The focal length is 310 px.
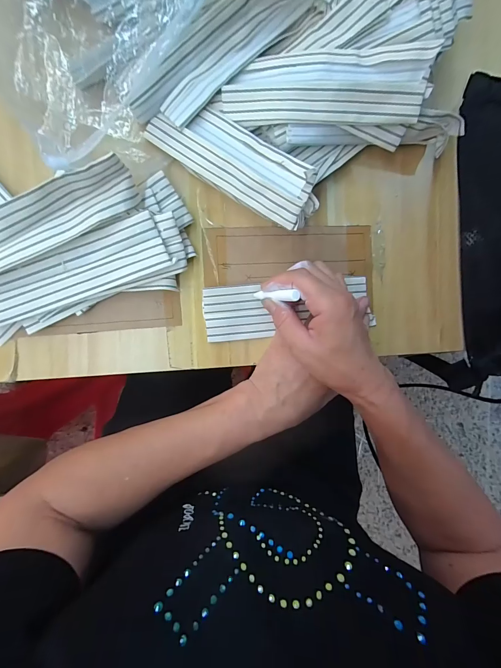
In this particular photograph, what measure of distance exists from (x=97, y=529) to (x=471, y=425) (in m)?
1.36

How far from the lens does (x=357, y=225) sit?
0.33 m

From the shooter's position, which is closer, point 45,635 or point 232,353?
point 45,635

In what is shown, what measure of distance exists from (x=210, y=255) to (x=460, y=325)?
11.14 inches

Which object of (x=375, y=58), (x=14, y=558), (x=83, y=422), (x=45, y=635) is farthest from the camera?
(x=83, y=422)

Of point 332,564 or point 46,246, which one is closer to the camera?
point 332,564

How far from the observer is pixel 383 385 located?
0.825 ft

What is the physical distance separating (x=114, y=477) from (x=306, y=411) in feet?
0.58

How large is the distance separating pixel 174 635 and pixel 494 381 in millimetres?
1408

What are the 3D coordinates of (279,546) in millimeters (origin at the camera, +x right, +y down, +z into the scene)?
(20, 145, 212)

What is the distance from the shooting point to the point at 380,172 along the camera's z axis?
32.5 cm

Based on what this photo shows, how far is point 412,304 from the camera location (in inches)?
13.20

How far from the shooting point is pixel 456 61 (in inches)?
13.27

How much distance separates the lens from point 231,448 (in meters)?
0.28

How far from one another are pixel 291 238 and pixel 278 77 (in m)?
0.14

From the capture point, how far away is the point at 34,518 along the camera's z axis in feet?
0.72

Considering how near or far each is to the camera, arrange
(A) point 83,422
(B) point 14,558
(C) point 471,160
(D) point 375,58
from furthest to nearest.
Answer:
(A) point 83,422
(C) point 471,160
(D) point 375,58
(B) point 14,558

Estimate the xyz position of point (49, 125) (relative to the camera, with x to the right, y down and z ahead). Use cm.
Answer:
(-14.7, -15.3, 22.7)

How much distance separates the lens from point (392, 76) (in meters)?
0.26

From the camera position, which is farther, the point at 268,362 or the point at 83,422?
the point at 83,422

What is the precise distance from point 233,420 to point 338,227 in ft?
0.73

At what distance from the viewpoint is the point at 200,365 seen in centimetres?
31.5

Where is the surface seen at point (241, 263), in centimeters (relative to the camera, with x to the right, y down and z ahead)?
(-0.9, -7.2, 31.4)
